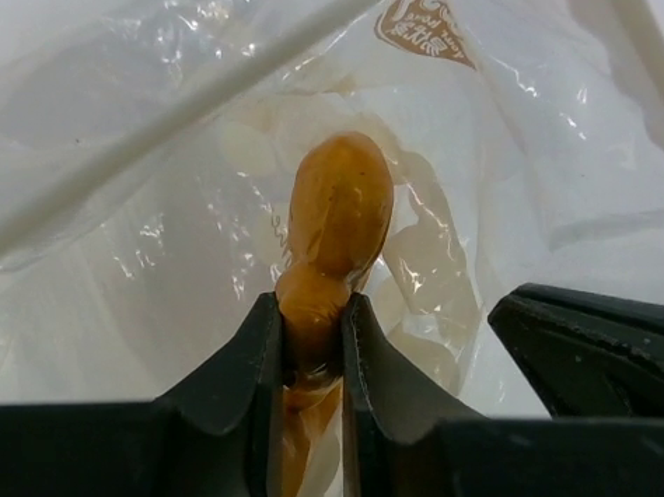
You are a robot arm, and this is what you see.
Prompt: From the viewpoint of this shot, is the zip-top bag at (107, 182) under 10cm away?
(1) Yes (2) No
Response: 2

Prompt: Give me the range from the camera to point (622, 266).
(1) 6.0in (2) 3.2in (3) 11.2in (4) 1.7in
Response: 3

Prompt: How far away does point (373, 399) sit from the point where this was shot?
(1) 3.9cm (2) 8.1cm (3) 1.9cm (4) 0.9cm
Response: 2

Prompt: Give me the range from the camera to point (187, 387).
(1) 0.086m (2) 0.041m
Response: 1

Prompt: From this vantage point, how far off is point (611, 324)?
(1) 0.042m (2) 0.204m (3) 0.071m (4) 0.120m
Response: 4

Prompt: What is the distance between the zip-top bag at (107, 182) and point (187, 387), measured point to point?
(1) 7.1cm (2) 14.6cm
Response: 2

